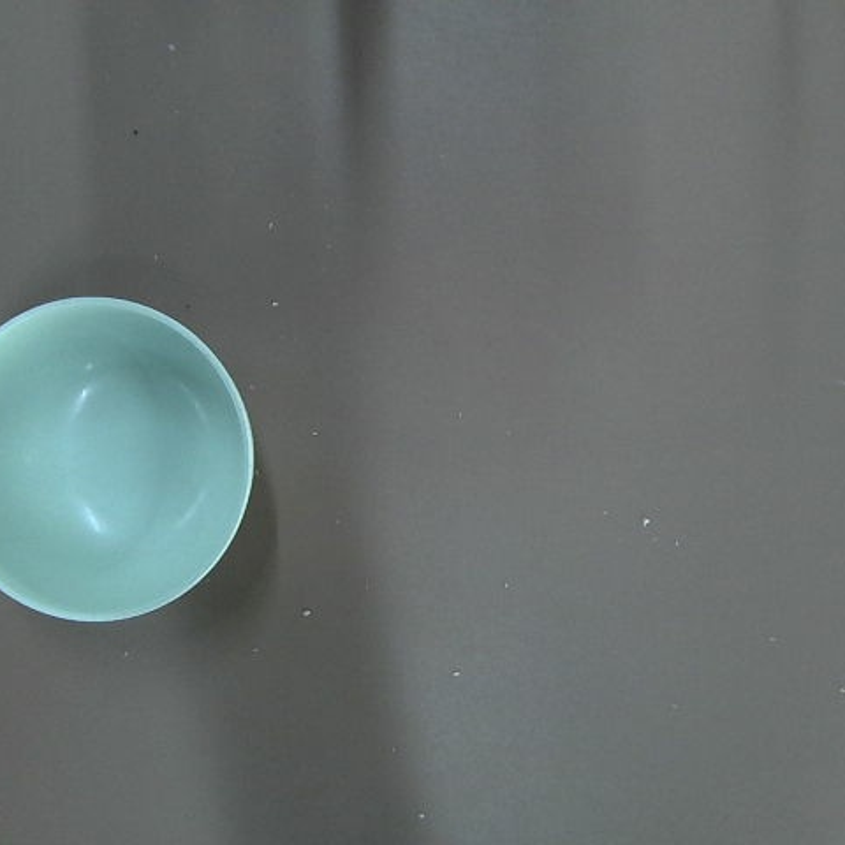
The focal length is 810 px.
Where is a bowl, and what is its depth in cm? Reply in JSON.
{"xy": [95, 444], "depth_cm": 38.7}
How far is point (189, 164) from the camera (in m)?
0.387
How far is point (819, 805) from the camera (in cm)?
38.3
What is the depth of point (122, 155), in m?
0.388
